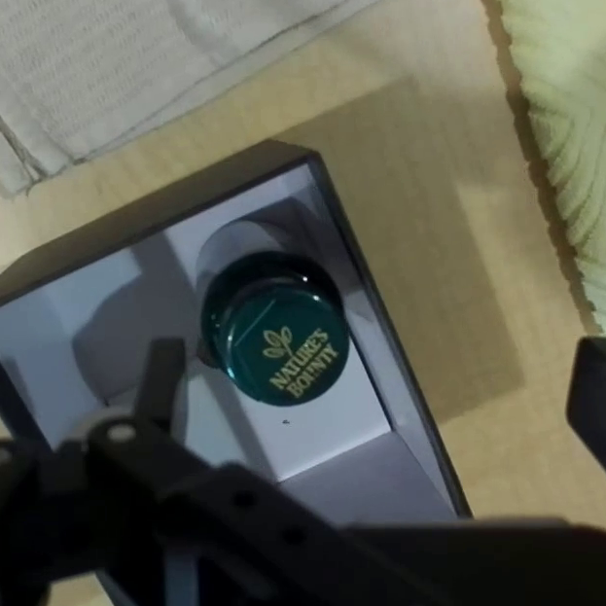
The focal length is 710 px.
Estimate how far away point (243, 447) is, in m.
0.339
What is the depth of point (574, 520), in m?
0.371
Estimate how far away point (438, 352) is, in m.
0.341
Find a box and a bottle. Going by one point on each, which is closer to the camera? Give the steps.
Box: at (61, 323), depth ≈ 31.6 cm
Bottle: at (272, 308), depth ≈ 21.4 cm
Compare the depths: 21.4 < 31.6
Closer to the camera: bottle
